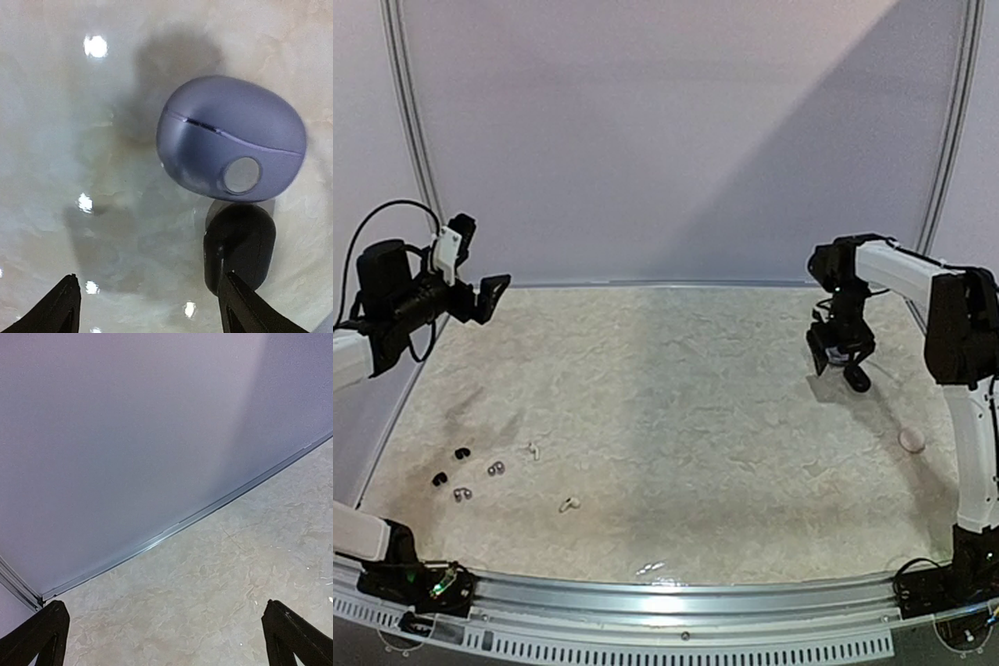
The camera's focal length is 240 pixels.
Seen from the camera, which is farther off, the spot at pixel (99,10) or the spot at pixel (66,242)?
The spot at pixel (66,242).
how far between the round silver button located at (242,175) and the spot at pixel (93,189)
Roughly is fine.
7 centimeters.
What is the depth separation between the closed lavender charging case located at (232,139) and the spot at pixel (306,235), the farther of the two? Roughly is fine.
7 centimeters.
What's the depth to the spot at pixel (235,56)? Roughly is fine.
9 centimeters.
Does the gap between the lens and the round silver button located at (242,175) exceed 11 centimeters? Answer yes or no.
No.
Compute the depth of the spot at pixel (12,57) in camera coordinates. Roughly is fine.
8 centimeters.
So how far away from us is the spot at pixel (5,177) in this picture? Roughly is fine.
10 centimeters.
